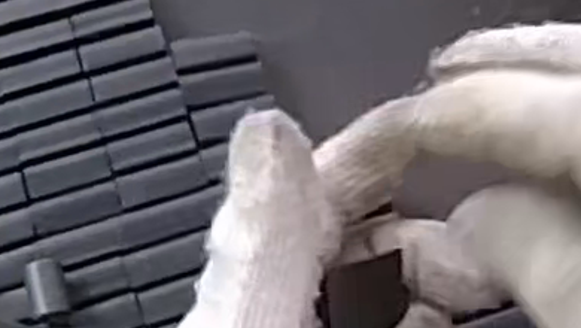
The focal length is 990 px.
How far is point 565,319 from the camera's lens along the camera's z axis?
0.240 meters

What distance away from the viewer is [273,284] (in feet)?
0.757

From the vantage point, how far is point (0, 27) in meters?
0.396

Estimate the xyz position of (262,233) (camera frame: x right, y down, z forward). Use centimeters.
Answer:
(-0.7, 1.6, 23.2)

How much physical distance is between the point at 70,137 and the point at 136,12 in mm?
59

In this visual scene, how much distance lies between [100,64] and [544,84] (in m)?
0.203

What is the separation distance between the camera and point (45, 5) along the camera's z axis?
1.318 feet

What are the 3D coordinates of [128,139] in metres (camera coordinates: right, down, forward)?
(-0.061, -0.009, 0.374)

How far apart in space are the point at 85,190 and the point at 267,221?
153mm

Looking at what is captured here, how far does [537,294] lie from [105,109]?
198 millimetres

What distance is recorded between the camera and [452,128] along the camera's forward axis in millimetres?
245

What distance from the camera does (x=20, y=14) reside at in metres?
0.400

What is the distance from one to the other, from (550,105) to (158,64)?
7.58 inches

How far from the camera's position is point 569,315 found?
239 millimetres

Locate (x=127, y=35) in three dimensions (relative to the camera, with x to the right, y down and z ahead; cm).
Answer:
(-6.5, -5.1, 39.5)

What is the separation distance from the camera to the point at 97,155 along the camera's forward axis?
1.220 feet

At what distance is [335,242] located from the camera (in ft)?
0.937
